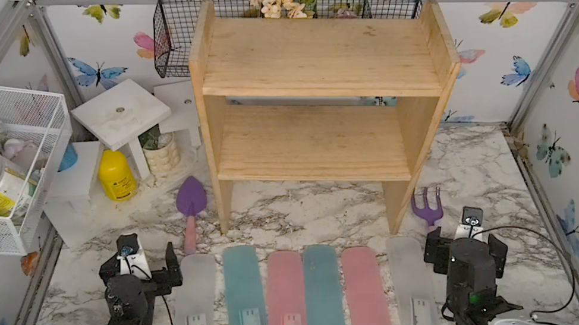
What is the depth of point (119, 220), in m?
1.048
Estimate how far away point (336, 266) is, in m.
0.965
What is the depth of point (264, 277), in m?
0.952
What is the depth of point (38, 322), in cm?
89.9
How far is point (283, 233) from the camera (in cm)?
102.4
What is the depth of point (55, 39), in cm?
104.7
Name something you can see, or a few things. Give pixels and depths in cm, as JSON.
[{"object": "small white stool", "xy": [119, 116], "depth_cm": 94.2}, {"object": "artificial flower stem in basket", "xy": [8, 147], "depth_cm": 76.6}, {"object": "wooden two-tier shelf", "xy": [239, 65], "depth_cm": 73.0}, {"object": "yellow bottle", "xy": [116, 176], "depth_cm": 99.4}, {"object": "small potted plant", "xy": [160, 150], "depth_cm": 106.5}, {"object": "black wire basket", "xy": [172, 23], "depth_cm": 98.8}]
